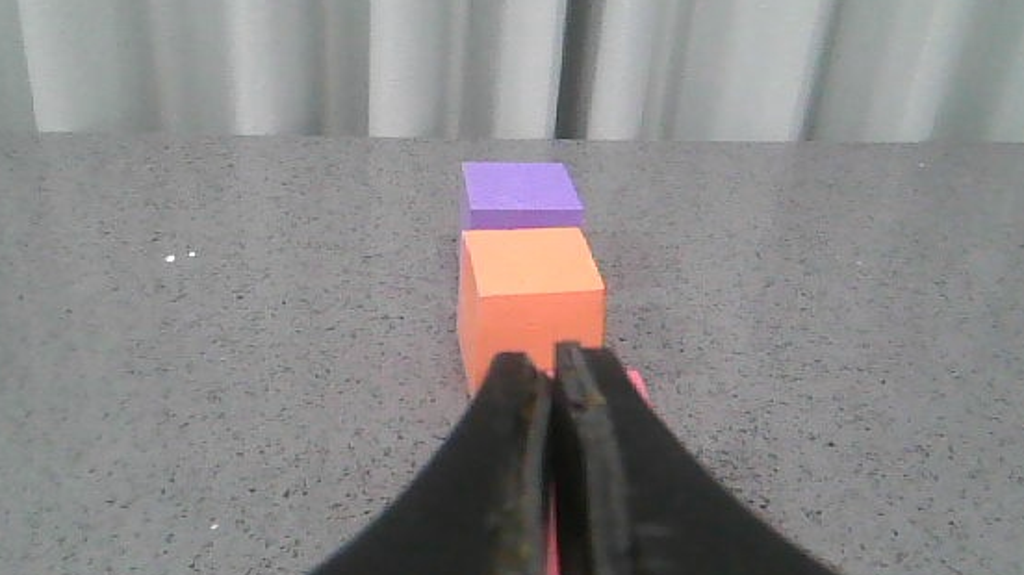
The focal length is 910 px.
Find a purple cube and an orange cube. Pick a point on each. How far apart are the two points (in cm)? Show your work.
Purple cube: at (507, 193), depth ≈ 49.1 cm
Orange cube: at (533, 286), depth ≈ 40.6 cm
Difference across the image ≈ 4.5 cm
Depth difference = 49.1 − 40.6 = 8.5 cm
Straight-line distance = √(difference across the image² + depth difference²) = √(4.5² + 8.5²) = 9.6 cm
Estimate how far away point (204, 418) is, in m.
0.402
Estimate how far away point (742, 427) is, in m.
0.426
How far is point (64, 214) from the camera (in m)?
0.551
